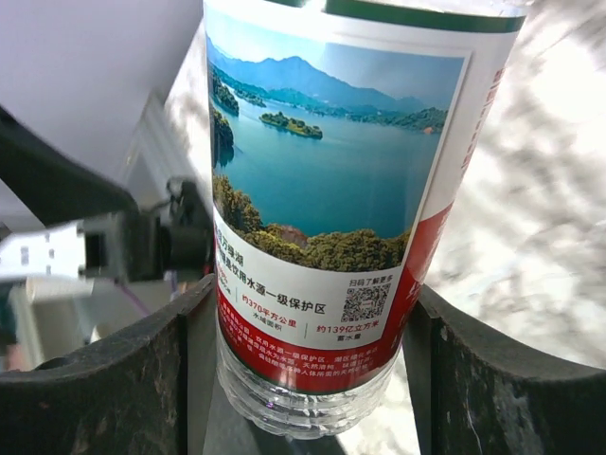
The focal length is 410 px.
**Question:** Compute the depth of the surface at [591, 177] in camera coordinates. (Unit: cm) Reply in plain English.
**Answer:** The range from the camera to the surface at [591, 177] is 25.2 centimetres.

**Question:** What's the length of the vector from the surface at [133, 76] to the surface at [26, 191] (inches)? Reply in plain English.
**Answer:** Measured in 3D, the distance from the surface at [133, 76] to the surface at [26, 191] is 18.7 inches.

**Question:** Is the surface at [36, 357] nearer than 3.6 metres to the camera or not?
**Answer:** yep

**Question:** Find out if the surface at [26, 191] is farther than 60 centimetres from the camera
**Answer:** nope

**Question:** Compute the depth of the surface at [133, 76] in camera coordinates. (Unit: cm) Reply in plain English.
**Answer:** The surface at [133, 76] sits 65.0 centimetres from the camera.

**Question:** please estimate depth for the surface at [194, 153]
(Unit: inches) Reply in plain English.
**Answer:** The z-distance from the camera to the surface at [194, 153] is 23.5 inches.

